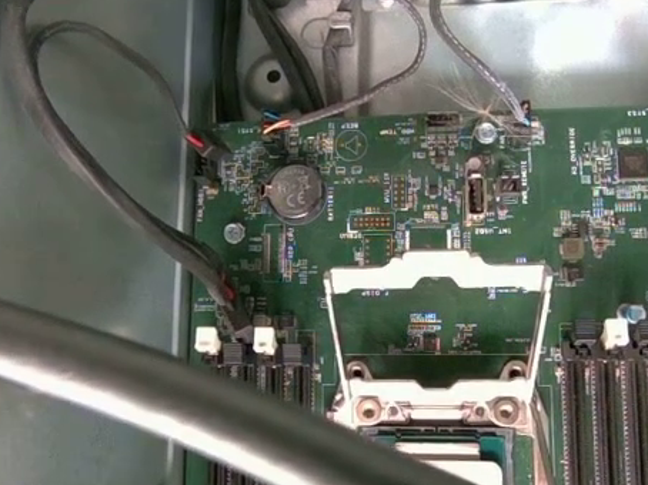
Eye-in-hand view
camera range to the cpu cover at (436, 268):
142 mm
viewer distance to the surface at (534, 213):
199 mm
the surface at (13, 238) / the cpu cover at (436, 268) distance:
98 mm
